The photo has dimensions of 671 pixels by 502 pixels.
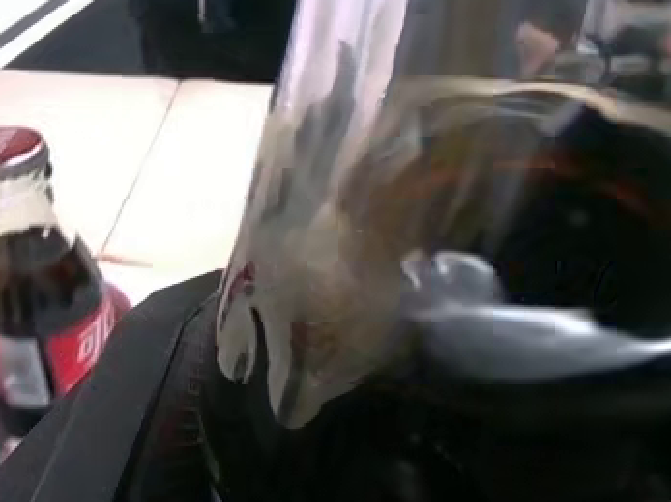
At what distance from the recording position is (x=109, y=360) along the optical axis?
0.241 ft

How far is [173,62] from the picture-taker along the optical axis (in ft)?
2.868

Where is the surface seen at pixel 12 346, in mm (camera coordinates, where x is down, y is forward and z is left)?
(36, 289, 120)

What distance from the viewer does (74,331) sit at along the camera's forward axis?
0.296m

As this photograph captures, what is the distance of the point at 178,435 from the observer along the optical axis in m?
0.069

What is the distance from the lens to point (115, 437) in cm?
6.5

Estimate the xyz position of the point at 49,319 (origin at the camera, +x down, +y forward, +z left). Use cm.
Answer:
(2.6, 28.9, 10.7)

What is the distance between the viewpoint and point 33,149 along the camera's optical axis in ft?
0.875

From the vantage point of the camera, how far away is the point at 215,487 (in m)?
0.070

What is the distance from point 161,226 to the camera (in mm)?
533

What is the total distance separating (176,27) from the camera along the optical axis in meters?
0.849
